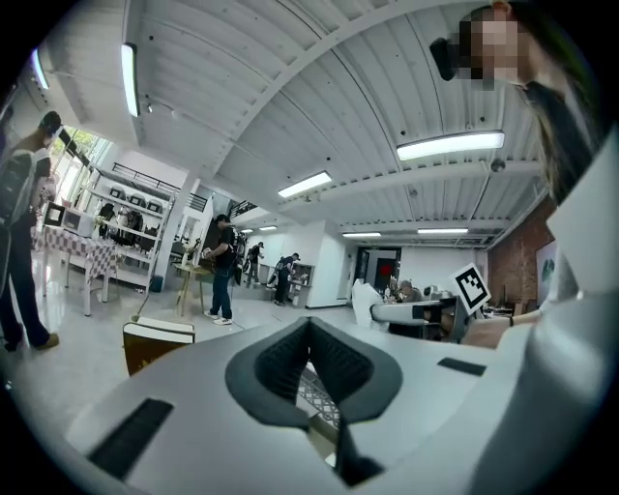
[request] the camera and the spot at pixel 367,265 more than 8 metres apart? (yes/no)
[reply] No.
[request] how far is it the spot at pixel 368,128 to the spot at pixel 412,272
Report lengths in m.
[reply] ~4.95 metres.
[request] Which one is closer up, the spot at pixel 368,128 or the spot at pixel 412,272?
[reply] The spot at pixel 368,128.
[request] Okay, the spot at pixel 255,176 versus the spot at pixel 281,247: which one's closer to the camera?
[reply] The spot at pixel 255,176.
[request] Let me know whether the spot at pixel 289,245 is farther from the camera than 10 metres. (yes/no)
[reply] No.
